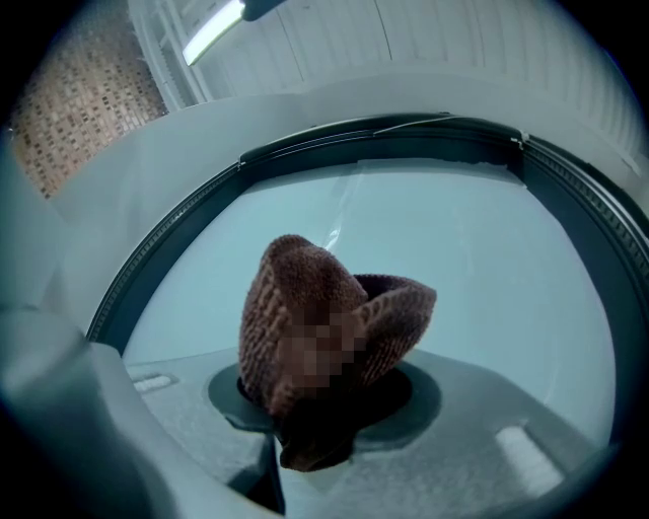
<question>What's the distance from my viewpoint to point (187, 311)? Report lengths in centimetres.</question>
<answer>17.7 cm</answer>
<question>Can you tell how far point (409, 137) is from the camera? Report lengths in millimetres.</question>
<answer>267 mm</answer>
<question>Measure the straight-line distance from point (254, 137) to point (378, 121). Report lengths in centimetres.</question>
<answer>59.8 cm</answer>
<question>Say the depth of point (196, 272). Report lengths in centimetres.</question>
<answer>23.6 cm</answer>
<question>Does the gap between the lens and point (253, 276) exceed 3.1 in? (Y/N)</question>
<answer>Y</answer>
